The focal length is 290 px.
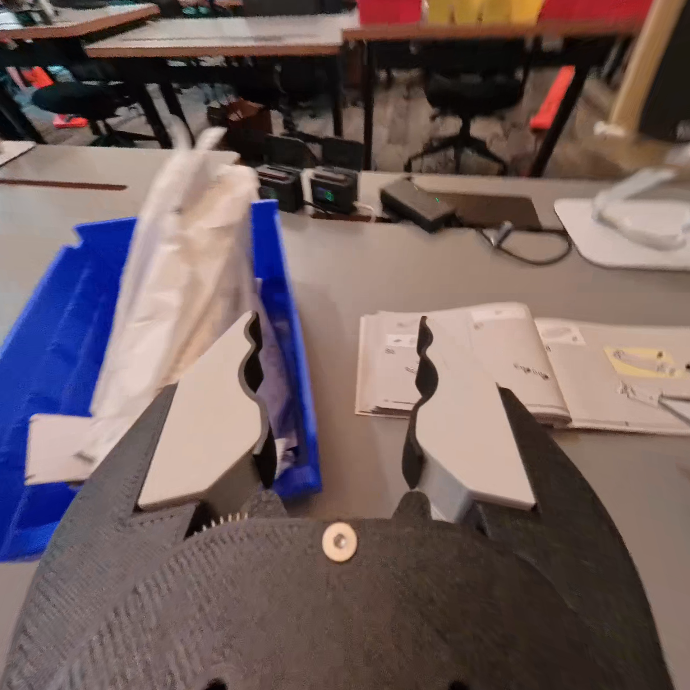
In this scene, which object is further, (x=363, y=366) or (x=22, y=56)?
(x=22, y=56)

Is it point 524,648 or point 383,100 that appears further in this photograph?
point 383,100

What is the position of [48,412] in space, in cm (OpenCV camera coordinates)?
(-23.1, 5.2, 22.5)

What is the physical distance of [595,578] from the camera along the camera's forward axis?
0.049 metres

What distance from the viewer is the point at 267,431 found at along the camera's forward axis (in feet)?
0.246

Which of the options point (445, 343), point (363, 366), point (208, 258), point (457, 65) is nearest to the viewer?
point (445, 343)

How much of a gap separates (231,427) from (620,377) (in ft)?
1.243

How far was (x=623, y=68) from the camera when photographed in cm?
329.1

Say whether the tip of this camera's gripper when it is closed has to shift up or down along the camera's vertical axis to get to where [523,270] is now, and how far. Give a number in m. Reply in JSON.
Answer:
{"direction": "up", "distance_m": 0.089}

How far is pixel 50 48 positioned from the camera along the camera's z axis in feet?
4.651

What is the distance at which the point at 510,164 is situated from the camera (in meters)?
2.078

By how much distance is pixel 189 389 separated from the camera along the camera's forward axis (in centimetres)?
8.8

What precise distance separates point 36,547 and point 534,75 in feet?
16.561

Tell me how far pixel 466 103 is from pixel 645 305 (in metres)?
1.842

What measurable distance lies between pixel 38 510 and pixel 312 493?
189mm

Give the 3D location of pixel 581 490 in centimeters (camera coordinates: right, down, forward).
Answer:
(5.1, 3.1, 6.3)

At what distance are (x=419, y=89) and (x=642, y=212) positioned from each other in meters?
3.773

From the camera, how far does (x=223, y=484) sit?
6.3 cm

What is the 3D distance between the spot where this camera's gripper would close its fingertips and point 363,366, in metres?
0.165

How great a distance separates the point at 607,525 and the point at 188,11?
454.4cm

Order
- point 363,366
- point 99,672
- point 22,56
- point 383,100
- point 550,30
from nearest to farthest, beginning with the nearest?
point 99,672 → point 363,366 → point 550,30 → point 22,56 → point 383,100

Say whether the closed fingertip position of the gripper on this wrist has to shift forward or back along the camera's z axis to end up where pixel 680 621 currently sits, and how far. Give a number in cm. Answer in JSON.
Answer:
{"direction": "forward", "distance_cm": 3.9}

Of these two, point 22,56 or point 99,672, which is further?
point 22,56

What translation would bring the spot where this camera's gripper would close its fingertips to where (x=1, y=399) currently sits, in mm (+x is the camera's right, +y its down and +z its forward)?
(-234, 51, 45)

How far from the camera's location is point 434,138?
2.131 m

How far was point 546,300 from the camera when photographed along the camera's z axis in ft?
1.198

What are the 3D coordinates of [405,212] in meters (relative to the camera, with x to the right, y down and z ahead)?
(0.099, -0.216, 0.472)
